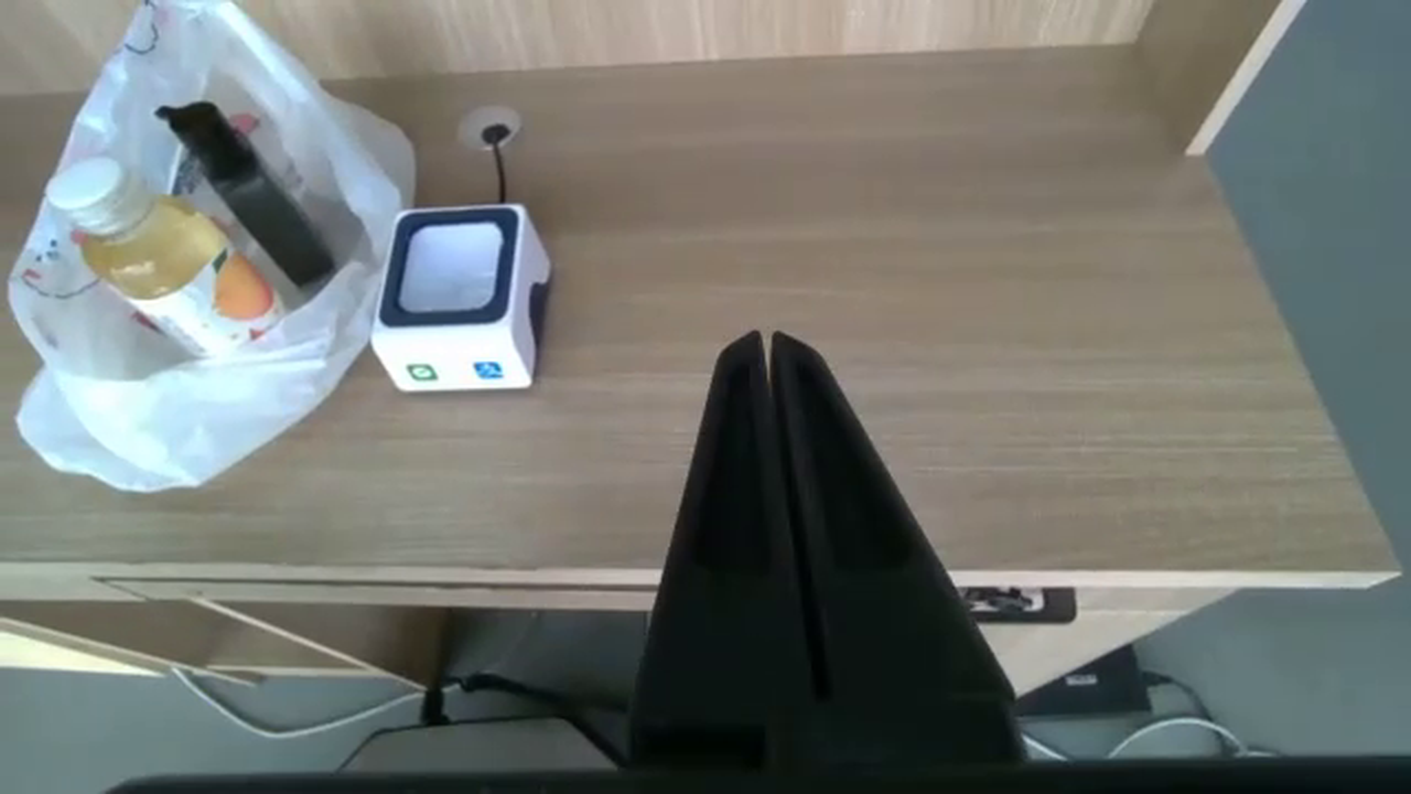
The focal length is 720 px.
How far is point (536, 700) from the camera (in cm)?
102.9
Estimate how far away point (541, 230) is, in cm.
55.9
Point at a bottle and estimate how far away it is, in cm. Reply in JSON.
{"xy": [155, 245], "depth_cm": 38.5}
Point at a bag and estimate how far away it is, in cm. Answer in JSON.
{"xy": [144, 417], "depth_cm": 42.7}
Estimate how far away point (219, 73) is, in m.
0.542
